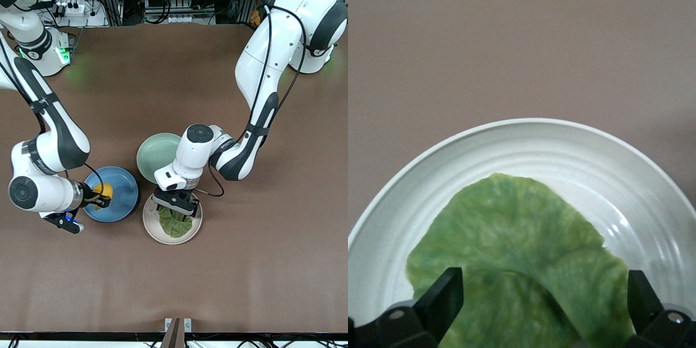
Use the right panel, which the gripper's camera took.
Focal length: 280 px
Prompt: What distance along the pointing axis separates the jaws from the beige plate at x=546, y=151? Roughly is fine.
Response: 0.03 metres.

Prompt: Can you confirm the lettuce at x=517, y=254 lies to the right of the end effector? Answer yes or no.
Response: No.

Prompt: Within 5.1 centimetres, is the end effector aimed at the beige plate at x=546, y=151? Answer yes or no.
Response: No.

